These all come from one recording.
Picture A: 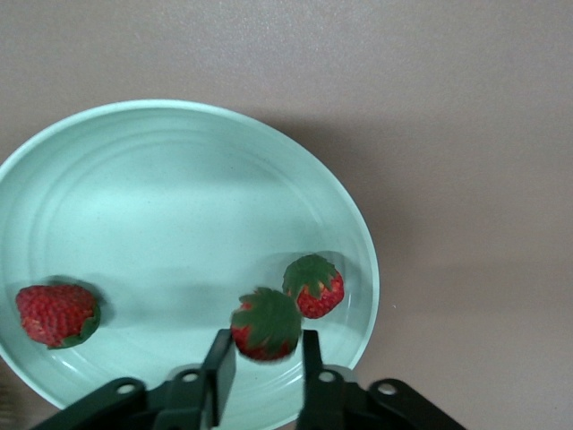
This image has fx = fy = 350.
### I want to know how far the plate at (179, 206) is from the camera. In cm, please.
Depth: 18.0 cm.

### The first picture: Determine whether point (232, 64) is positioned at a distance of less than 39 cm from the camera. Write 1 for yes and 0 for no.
1

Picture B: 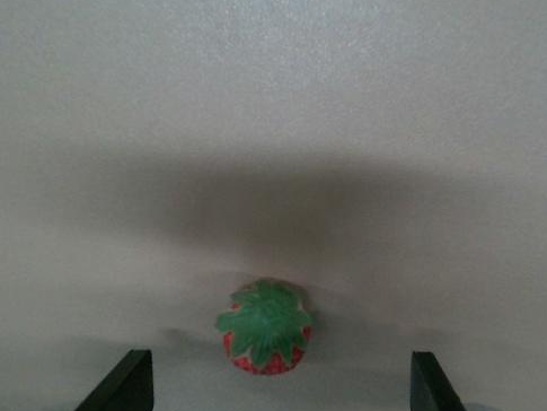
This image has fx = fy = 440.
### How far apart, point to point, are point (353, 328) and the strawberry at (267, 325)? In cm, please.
Straight line: 4.1 cm.

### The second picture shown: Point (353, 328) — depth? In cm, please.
About 16.7 cm.

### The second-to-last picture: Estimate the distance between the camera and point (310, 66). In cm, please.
Roughly 16.2 cm from the viewpoint.

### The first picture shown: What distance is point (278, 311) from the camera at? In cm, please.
The depth is 14.7 cm.

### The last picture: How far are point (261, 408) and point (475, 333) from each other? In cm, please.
It's about 9.0 cm.

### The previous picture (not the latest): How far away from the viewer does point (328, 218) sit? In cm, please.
17.9 cm or so.

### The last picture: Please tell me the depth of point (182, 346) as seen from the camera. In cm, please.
About 17.2 cm from the camera.

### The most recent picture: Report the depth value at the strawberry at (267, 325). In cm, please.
14.4 cm.

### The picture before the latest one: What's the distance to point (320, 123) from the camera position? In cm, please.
That's 17.2 cm.

